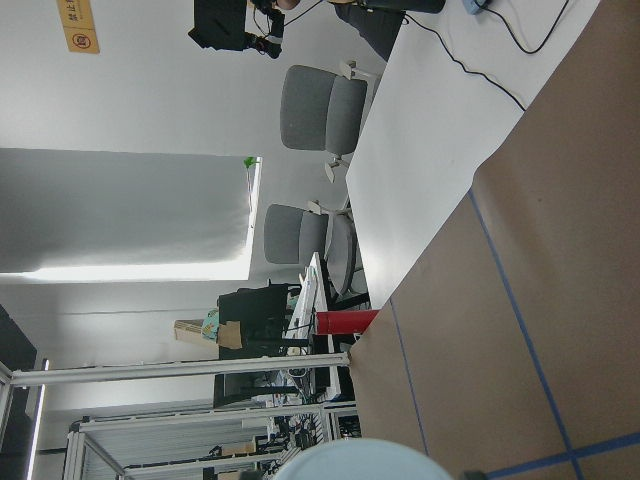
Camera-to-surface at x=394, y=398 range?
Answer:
About 1.060 meters.
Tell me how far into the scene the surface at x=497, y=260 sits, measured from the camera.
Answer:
About 0.680 meters.
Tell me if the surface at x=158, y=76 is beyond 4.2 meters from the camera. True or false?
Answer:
False.
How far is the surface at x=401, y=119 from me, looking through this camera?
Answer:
About 1.265 meters.
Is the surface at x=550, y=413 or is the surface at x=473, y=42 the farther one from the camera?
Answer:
The surface at x=473, y=42.
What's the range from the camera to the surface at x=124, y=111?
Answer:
About 2.847 meters.
